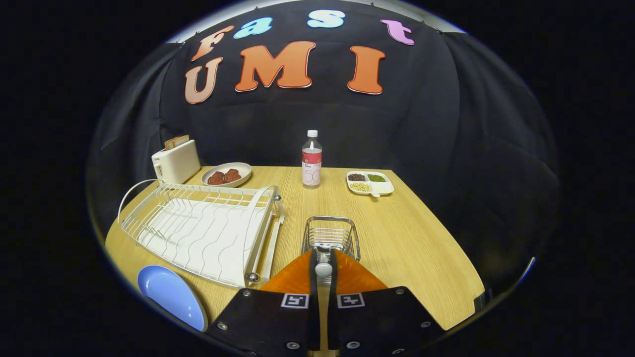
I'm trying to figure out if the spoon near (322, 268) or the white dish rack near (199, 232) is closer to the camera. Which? the spoon
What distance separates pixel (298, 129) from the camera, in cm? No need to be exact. about 63 centimeters
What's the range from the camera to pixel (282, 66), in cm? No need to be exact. about 47 centimeters
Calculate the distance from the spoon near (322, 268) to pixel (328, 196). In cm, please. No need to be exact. about 34 centimeters
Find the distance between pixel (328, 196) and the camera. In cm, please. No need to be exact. about 44 centimeters
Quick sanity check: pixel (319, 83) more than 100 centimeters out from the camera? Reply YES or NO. NO
